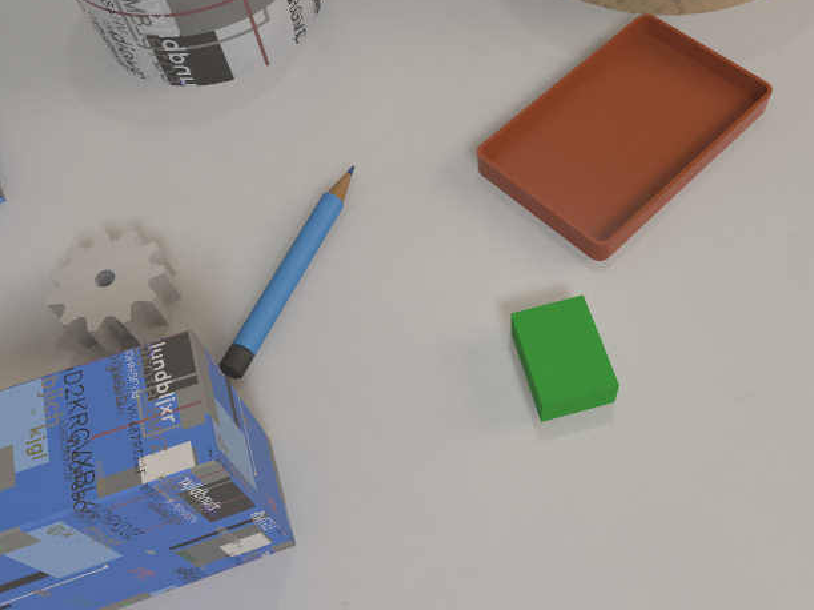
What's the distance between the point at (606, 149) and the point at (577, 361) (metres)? 0.104
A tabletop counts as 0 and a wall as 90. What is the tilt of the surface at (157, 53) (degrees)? 88
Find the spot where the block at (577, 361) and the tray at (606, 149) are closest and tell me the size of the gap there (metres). 0.024
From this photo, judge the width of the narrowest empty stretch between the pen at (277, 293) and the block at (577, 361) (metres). 0.082
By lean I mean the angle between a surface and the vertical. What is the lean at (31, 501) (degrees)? 90
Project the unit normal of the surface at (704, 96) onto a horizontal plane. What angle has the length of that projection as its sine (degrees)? 0
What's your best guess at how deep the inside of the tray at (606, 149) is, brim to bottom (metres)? 0.009
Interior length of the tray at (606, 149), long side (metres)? 0.106
